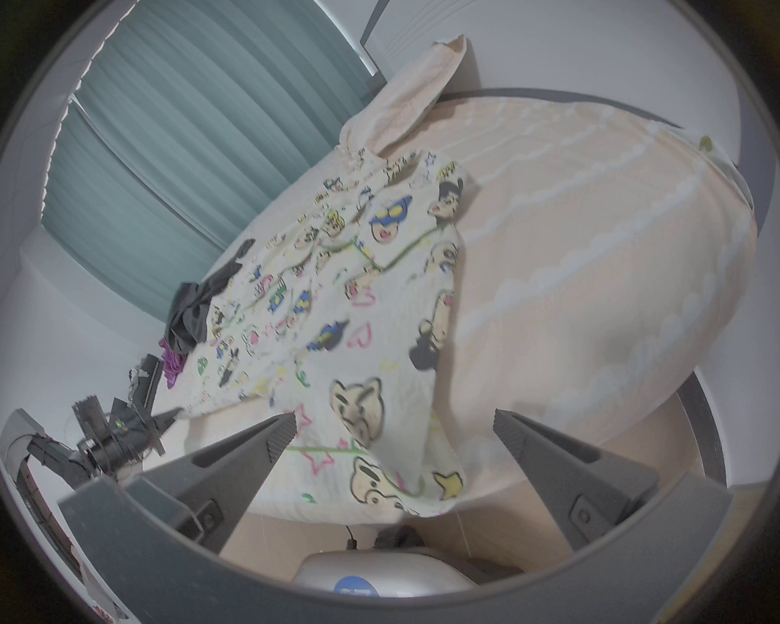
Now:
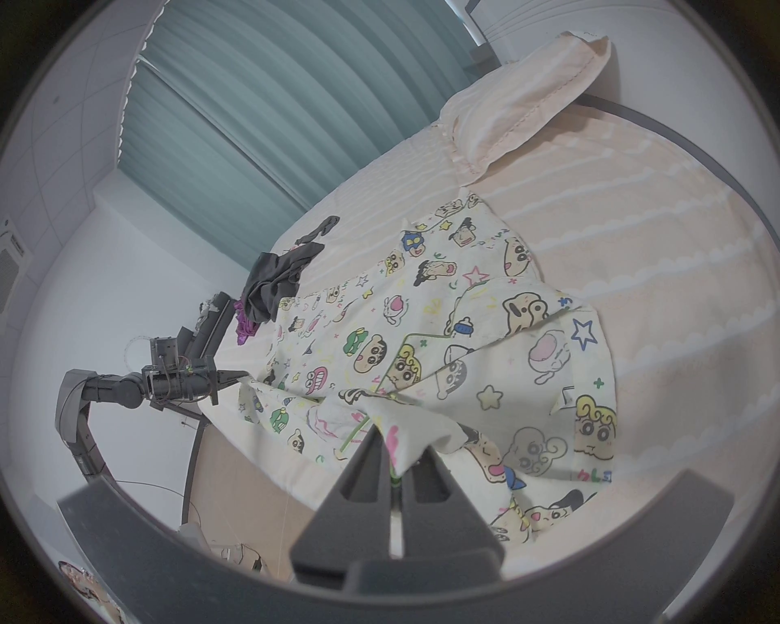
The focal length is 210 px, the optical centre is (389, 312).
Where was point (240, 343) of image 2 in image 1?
[171, 385]
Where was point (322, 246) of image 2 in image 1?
[240, 265]
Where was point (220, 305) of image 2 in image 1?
[149, 369]
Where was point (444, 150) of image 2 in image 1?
[342, 161]
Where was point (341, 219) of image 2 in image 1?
[256, 241]
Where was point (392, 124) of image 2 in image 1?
[299, 156]
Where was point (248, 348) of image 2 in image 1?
[178, 386]
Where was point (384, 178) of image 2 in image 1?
[293, 197]
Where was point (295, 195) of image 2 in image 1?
[212, 237]
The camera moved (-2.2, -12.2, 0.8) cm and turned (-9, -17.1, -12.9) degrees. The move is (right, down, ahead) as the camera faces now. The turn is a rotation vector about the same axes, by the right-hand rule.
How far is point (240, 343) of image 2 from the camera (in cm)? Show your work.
Same point in image 1: (171, 385)
Lens distortion: too large to triangulate
Depth ~ 74.4 cm
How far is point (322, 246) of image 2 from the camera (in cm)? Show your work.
Same point in image 1: (240, 265)
Lens distortion: too large to triangulate
Depth ~ 66.3 cm
